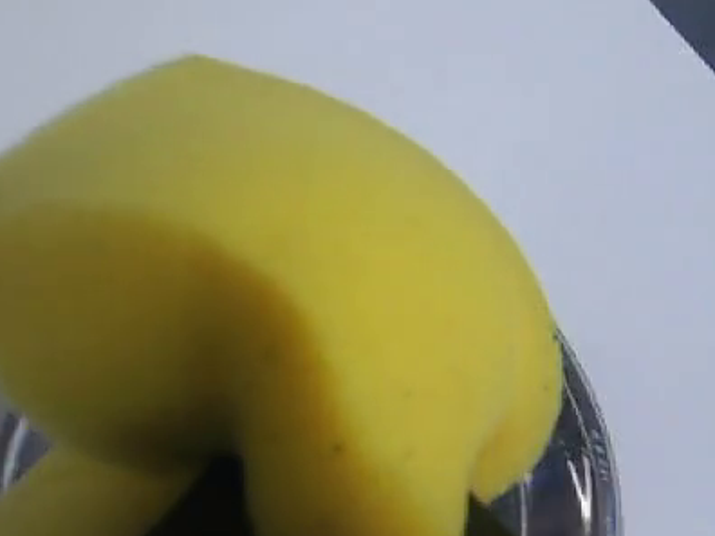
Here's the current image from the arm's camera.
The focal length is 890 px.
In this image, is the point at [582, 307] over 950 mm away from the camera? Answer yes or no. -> No
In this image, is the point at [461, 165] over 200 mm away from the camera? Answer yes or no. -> Yes
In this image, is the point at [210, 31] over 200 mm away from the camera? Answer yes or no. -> Yes
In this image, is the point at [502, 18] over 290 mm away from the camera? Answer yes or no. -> Yes
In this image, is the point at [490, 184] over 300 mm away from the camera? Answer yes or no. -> Yes
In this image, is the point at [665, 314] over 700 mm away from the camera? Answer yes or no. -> No
